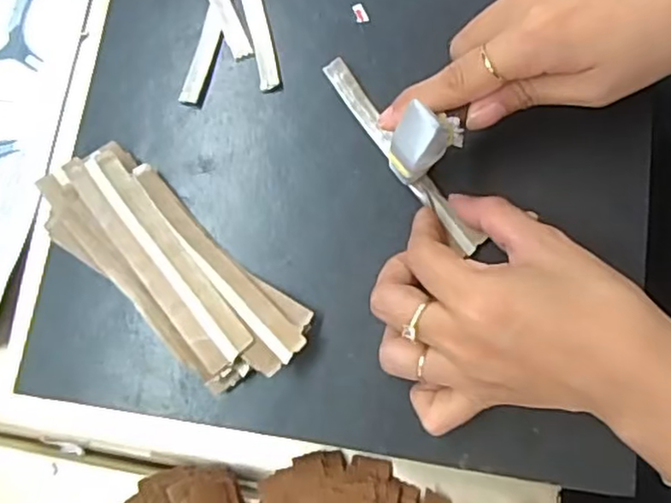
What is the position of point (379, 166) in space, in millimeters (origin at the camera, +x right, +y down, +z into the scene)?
(23, -45, 338)

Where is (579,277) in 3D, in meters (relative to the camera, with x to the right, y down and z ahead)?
(0.101, 0.010, 0.264)

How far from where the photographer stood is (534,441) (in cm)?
31.9

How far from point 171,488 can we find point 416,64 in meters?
0.244

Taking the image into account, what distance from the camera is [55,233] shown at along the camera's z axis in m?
0.335

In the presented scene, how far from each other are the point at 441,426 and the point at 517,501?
75 mm

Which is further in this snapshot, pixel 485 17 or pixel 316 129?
pixel 316 129

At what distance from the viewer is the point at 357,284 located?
1.092 feet

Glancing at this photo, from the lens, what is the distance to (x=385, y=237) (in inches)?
13.08

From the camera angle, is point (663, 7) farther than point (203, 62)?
No

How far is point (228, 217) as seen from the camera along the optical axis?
13.56 inches

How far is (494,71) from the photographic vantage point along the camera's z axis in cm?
26.2

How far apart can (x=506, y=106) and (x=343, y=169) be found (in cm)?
9.6

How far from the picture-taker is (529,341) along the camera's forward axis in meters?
0.260

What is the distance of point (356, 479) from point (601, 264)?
15.5 cm

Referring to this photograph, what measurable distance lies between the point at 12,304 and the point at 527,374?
10.85 inches

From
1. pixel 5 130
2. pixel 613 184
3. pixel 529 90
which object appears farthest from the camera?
pixel 5 130

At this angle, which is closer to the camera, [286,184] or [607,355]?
[607,355]

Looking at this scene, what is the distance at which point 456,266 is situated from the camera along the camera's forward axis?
0.888 ft

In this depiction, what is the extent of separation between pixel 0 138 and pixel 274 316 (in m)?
0.199

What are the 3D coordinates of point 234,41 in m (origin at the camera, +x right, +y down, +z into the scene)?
(-0.055, -0.116, 0.351)

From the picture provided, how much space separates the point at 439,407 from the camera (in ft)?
0.974

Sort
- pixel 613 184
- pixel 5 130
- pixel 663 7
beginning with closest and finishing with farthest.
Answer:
pixel 663 7
pixel 613 184
pixel 5 130
